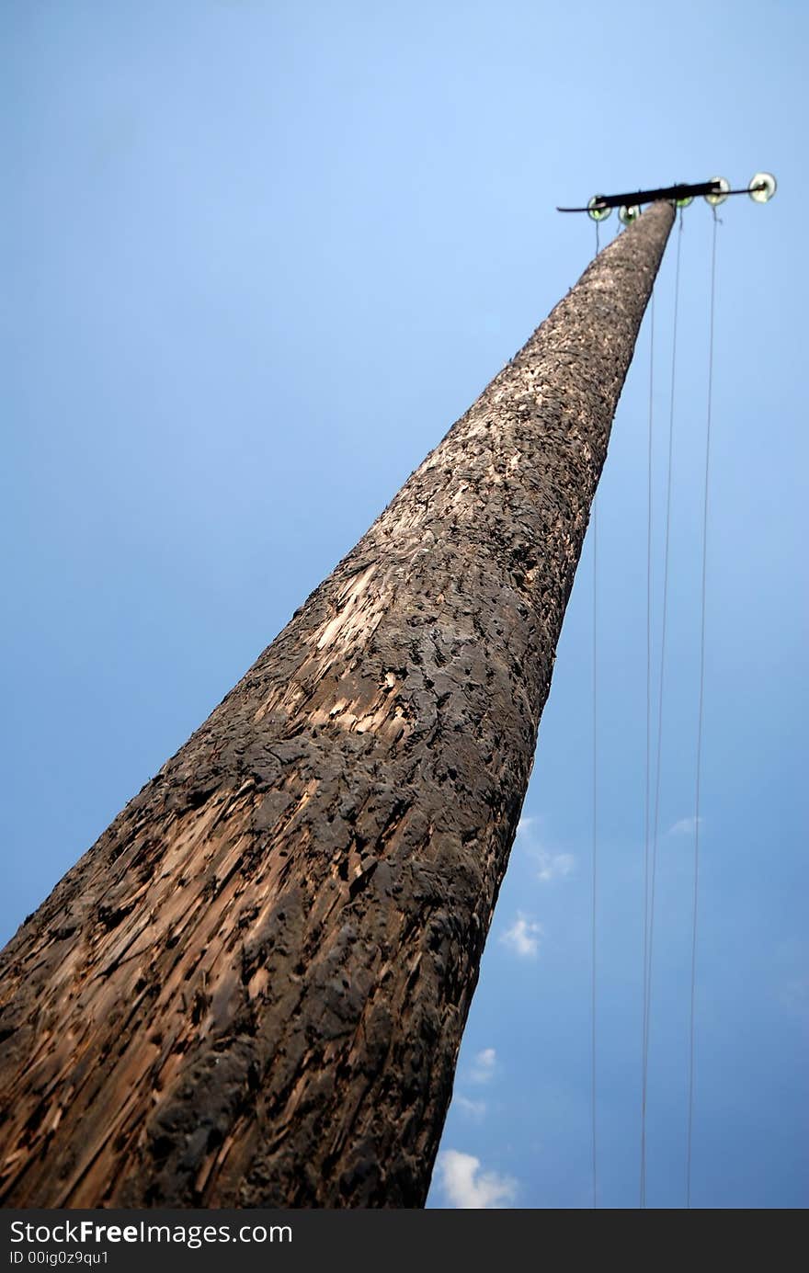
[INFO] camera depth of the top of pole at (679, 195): 4.4 m
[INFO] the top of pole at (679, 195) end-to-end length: 1.2 m
